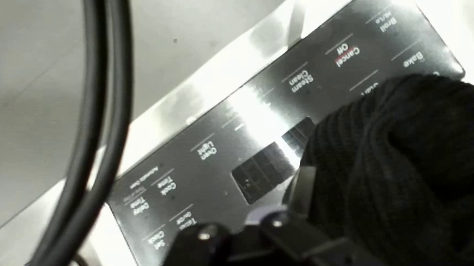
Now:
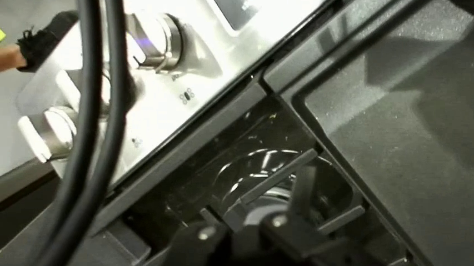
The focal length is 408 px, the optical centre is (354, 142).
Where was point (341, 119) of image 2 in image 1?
out of view
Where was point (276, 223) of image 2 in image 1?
on the gripper
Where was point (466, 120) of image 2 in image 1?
out of view
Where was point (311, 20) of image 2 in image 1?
out of view
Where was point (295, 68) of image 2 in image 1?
out of view
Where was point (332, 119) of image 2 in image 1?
out of view
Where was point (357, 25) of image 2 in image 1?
out of view
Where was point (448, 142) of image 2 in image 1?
out of view
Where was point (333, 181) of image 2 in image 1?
out of view
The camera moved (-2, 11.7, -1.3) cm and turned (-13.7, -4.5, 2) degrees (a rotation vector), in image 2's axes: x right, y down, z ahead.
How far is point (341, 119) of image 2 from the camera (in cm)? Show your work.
In image 1: out of view, so can't triangulate
Depth by eye ≈ 30.2 cm
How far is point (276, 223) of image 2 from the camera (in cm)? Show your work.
In image 1: it moves with the camera, so can't triangulate
Depth by eye ≈ 11.3 cm
